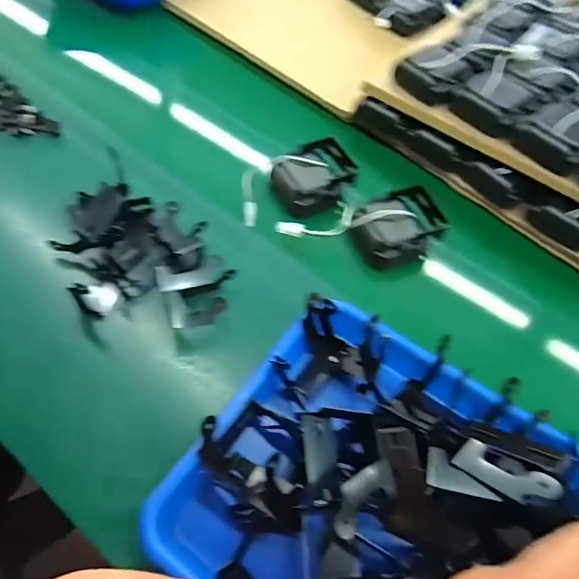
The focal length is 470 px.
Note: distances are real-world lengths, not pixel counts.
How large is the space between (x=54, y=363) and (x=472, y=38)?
0.574m

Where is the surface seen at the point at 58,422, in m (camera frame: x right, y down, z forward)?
(-0.181, 0.105, 0.348)

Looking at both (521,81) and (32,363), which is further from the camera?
(521,81)

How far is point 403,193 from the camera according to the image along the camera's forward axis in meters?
0.507

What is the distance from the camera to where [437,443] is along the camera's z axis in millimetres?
328

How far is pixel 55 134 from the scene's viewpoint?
0.533 m

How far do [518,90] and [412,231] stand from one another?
0.198 meters

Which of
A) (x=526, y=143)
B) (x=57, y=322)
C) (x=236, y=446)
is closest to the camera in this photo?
(x=236, y=446)

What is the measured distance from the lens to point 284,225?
1.578 ft

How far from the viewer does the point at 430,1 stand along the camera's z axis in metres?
0.717

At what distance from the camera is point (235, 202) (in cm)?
52.2

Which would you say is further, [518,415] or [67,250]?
[67,250]

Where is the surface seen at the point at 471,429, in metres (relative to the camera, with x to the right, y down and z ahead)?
(0.124, 0.097, 0.325)

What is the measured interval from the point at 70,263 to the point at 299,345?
0.240 meters

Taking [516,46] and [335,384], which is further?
[516,46]

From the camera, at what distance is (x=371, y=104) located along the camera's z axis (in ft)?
1.884

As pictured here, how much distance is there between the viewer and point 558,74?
526 millimetres

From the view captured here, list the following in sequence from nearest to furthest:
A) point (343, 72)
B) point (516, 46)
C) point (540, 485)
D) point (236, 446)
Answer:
1. point (540, 485)
2. point (236, 446)
3. point (516, 46)
4. point (343, 72)

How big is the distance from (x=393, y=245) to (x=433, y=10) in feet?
1.437

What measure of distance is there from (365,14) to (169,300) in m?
0.561

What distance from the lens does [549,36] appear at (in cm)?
56.8

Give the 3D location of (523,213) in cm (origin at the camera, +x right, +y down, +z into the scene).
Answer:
(25.1, -8.1, 52.7)

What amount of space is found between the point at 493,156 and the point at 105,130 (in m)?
0.439
